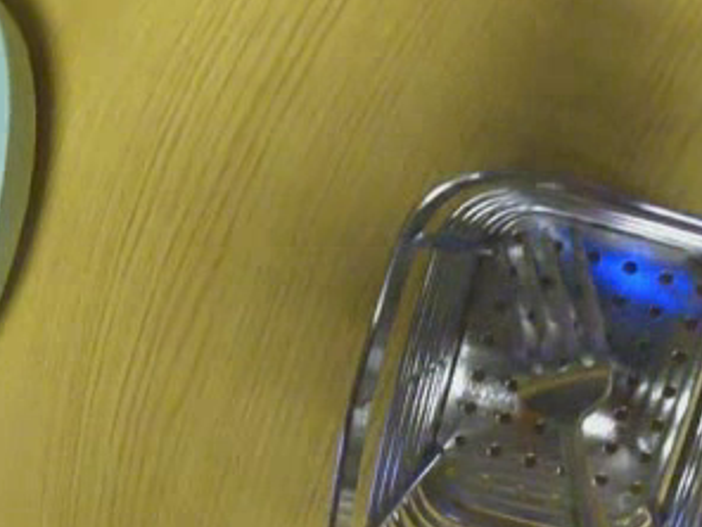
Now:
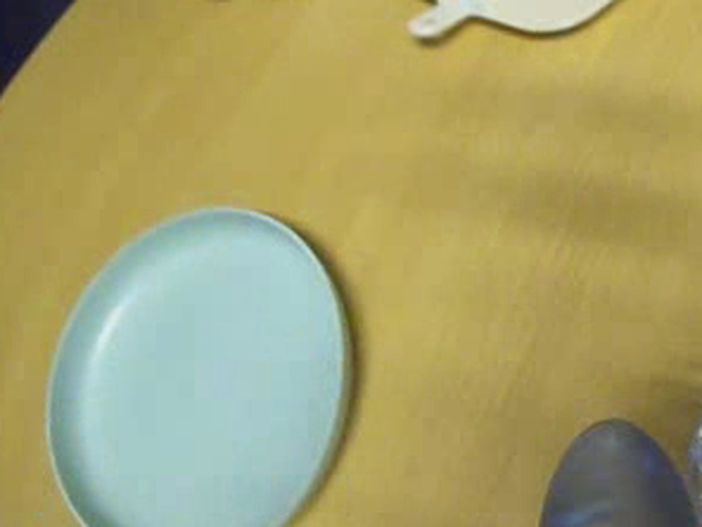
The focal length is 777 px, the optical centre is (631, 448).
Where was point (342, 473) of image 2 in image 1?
[31, 282]
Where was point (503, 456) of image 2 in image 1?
[219, 248]
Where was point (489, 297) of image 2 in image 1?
[219, 26]
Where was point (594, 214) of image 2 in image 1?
out of view
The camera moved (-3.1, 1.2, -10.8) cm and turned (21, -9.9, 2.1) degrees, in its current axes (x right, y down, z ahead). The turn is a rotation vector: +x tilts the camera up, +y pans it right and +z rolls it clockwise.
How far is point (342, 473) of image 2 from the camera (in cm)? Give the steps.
Match in image 1: (31, 282)
Lens distortion: too large to triangulate
Depth by eye ≈ 35.7 cm
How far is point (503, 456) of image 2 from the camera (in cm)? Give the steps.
Match in image 1: (219, 248)
Lens distortion: too large to triangulate
Depth by eye ≈ 34.5 cm
